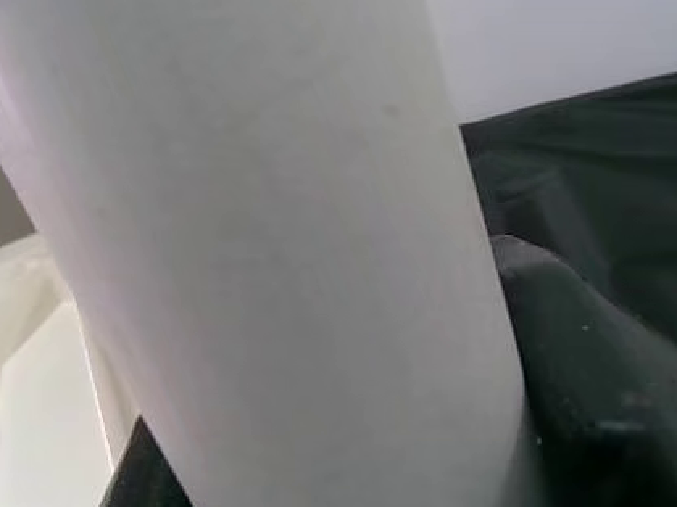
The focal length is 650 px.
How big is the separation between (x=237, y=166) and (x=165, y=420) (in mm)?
24

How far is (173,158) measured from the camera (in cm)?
5.9

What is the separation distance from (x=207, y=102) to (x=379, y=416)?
0.103 ft

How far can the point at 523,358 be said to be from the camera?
62 millimetres

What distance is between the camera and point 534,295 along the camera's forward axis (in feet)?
0.221

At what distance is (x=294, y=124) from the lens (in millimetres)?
61

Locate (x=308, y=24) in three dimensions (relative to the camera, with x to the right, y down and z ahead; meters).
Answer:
(-0.003, -0.021, 0.061)

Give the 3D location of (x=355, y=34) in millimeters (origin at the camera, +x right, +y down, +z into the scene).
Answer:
(2, -21, 63)

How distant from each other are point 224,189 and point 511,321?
0.031 meters

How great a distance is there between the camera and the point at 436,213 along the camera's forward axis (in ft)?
0.192

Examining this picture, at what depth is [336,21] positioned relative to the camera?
62 millimetres

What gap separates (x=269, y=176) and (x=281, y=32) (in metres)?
0.013

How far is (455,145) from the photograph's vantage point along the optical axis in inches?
2.45

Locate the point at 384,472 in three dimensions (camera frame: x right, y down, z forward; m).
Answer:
(0.004, 0.018, 0.054)

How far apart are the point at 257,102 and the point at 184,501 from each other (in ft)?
0.122

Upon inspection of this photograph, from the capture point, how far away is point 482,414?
57 mm

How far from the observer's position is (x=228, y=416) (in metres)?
0.054

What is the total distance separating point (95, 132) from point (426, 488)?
4.3 cm
